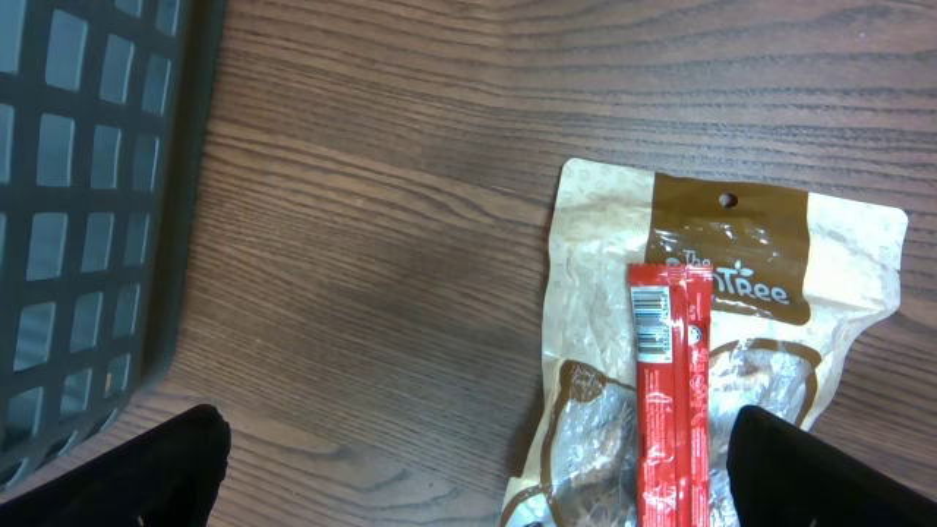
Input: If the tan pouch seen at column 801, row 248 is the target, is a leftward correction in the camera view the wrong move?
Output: yes
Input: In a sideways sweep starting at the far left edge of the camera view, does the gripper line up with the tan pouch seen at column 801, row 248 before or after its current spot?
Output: after
